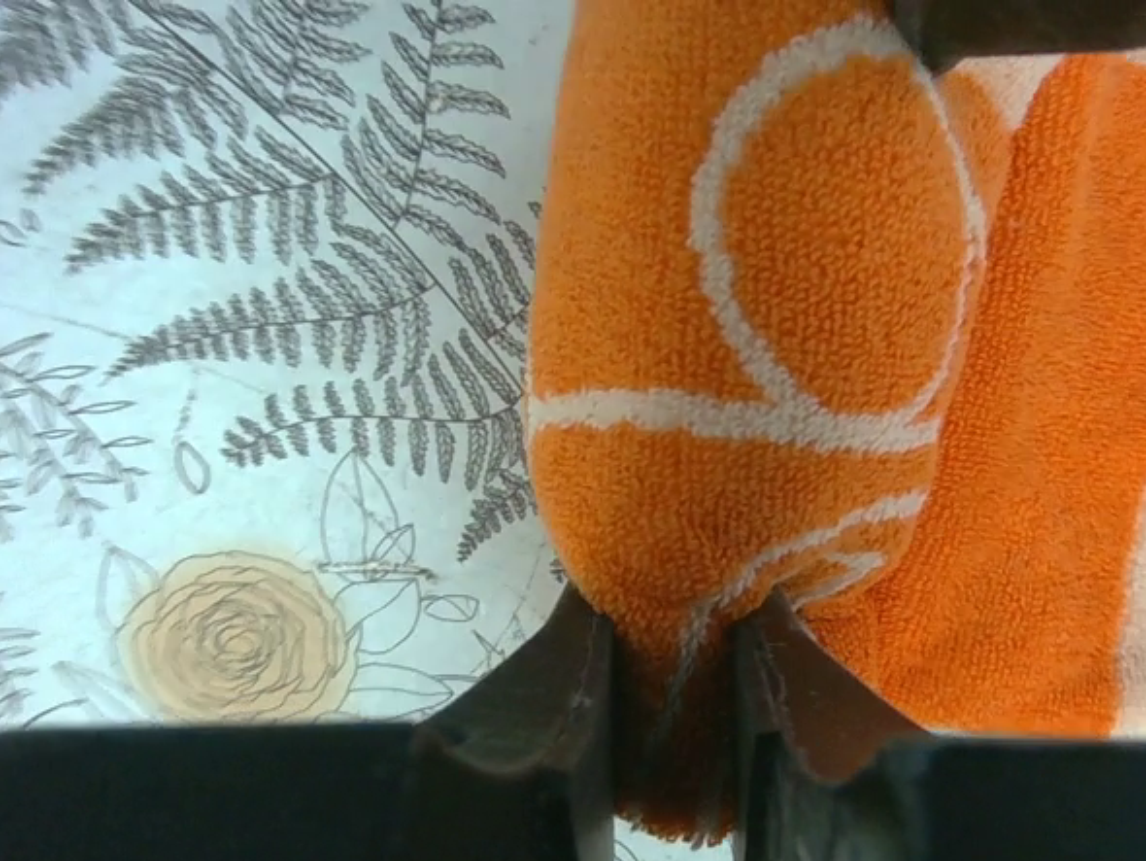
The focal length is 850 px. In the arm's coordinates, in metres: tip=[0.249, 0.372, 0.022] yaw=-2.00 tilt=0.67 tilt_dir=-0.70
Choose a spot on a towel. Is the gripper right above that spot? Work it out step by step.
Towel: pixel (1005, 329)
Spot straight below the gripper: (657, 538)
Offset right in the image: about 0.060 m
Offset up in the image: about 0.043 m
Image right, in the arm's axes = (cos(yaw), sin(yaw)) = (cos(-2.00), sin(-2.00)) = (-0.416, -0.909)
Image up, in the arm's axes = (-sin(yaw), cos(yaw)) = (0.909, -0.416)
Move = offset right * image right + offset up * image up = 0.060 * (-0.416, -0.909) + 0.043 * (0.909, -0.416) = (0.014, -0.072) m
New position = tip + move = (0.249, 0.372) + (0.014, -0.072) = (0.263, 0.300) m
Length of the move = sqrt(0.014^2 + (-0.072)^2) = 0.073 m
Lined up (within 0.02 m)? 0.073 >= 0.02, so no
